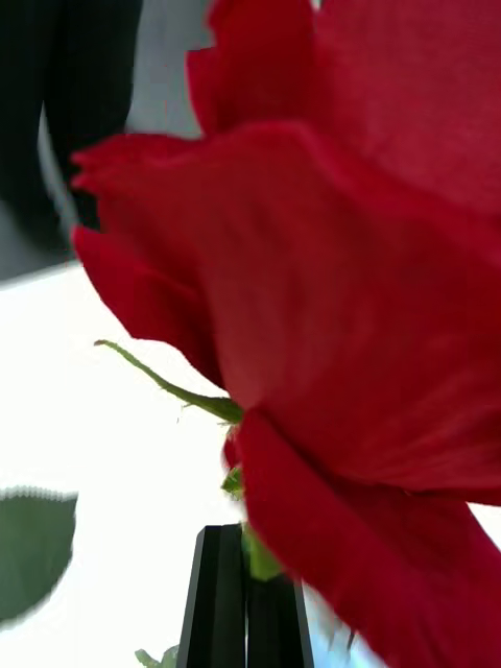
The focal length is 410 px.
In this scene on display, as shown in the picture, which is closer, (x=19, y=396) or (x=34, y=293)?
(x=19, y=396)

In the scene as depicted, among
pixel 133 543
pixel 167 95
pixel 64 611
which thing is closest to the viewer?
pixel 64 611

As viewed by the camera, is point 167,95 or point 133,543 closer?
point 133,543

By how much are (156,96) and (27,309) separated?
1817 millimetres

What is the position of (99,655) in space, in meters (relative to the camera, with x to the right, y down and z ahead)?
(-0.105, 0.227, 0.285)

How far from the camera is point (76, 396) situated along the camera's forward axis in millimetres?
364

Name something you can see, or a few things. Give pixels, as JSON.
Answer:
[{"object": "bloom", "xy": [354, 313]}]

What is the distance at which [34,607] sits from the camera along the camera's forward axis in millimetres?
284

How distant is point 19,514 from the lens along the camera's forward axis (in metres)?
0.28

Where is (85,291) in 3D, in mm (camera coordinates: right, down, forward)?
(-166, -43, 415)

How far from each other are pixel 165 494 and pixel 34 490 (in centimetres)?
10.3

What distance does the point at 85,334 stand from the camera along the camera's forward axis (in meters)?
0.39

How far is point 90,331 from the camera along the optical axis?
39.8 cm

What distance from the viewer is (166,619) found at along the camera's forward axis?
0.31m

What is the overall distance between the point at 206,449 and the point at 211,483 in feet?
0.10

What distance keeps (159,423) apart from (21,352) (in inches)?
5.43

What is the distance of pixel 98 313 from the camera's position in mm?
410

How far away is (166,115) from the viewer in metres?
1.81
